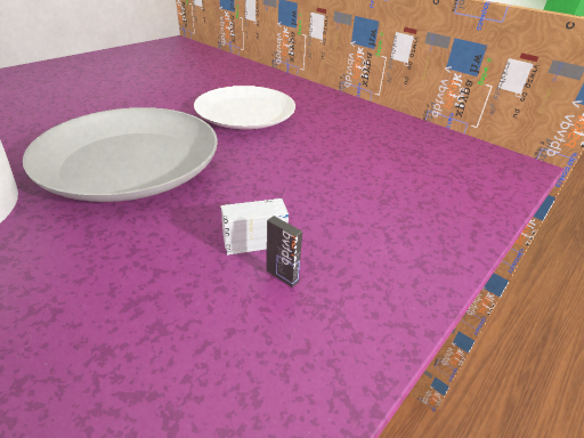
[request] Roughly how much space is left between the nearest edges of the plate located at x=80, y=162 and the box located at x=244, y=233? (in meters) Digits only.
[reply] 0.096
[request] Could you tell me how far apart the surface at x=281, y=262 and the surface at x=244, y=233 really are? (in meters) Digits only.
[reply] 0.060
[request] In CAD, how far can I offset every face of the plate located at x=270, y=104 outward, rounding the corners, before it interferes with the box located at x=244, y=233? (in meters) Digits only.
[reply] 0.259
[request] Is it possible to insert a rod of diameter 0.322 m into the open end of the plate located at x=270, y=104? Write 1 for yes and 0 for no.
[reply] 0
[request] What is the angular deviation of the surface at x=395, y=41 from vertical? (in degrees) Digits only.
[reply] 0
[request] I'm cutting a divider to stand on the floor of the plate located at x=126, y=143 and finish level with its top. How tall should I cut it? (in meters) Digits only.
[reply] 0.031
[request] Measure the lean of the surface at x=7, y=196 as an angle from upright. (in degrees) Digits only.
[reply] 5
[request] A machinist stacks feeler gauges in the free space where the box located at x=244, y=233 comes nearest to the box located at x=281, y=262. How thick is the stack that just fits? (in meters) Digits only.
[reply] 0.029
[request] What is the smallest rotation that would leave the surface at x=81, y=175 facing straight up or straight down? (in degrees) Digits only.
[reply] 0
